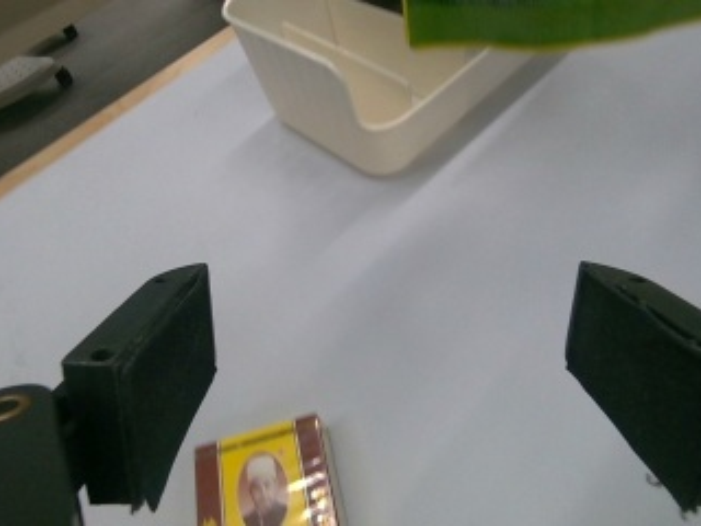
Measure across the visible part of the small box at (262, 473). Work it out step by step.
Physical span ≈ 6.1 cm
Edge pixels: (195, 478), (333, 469)
Apparent span = √((333 - 195)² + (478 - 469)²) = 138 px
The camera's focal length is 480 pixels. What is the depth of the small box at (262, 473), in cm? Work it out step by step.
Depth = focal length × physical span / apparent span = 480 × 6.1 / 138 = 21.2 cm
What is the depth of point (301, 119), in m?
0.328
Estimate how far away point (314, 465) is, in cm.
20.2
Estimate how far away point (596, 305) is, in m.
0.090
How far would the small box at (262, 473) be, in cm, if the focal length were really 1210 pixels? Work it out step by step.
Depth = focal length × physical span / apparent span = 1210 × 6.1 / 138 = 53.5 cm
